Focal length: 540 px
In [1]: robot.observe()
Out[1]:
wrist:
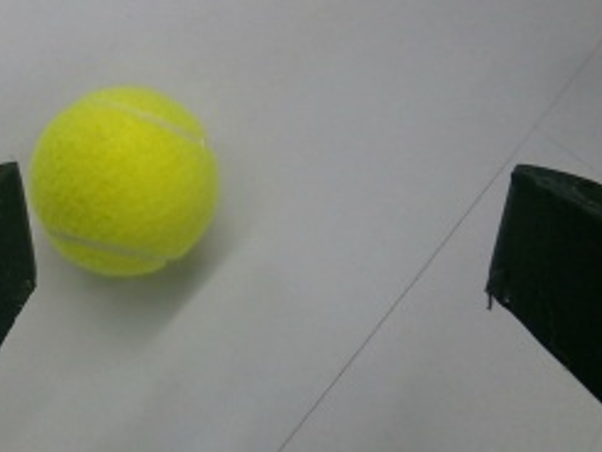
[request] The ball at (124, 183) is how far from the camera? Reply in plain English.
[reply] Around 156 millimetres.
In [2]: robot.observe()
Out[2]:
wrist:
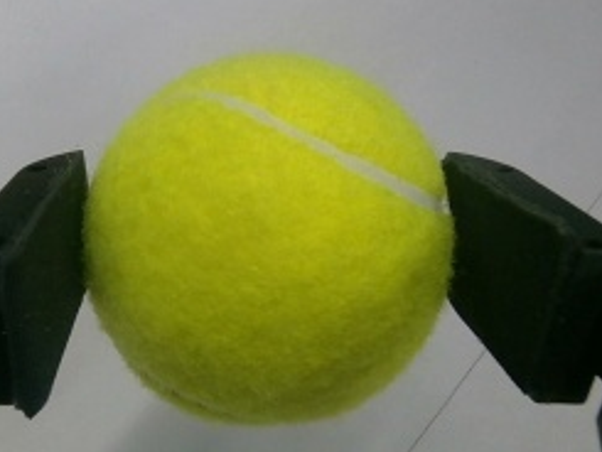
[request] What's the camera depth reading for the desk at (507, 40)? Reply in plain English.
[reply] The depth is 289 millimetres.
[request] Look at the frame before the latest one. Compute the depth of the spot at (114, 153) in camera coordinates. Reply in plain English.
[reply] The spot at (114, 153) sits about 156 millimetres away.
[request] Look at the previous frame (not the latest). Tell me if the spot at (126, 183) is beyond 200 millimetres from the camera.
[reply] no
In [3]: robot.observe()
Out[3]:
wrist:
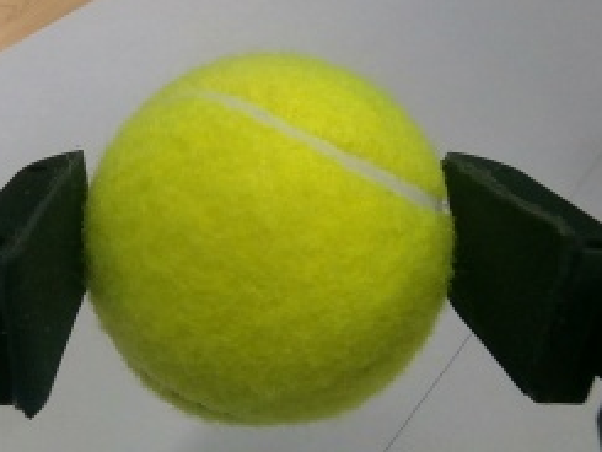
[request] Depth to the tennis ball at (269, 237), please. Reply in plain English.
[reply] The camera is 65 millimetres from the tennis ball at (269, 237).
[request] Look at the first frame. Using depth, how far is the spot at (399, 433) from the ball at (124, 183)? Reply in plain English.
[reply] Roughly 137 millimetres.
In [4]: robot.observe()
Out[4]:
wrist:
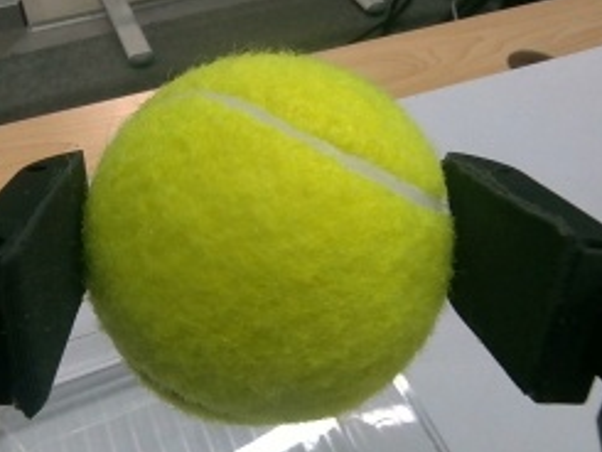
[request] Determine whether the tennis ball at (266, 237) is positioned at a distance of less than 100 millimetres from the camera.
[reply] yes
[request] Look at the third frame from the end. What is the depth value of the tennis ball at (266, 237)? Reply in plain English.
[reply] 65 millimetres from the camera.
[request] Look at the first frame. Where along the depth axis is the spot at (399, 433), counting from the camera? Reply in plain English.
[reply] Roughly 205 millimetres.
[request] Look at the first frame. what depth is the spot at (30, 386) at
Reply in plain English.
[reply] Roughly 176 millimetres.
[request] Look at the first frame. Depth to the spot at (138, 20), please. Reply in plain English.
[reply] I'd estimate 260 millimetres.
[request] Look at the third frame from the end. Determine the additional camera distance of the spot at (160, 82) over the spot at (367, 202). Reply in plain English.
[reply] The spot at (160, 82) sits 173 millimetres further back.
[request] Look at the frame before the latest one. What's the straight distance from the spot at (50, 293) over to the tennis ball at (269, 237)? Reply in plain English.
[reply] Around 37 millimetres, point to point.
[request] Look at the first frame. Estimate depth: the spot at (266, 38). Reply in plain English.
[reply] Around 277 millimetres.
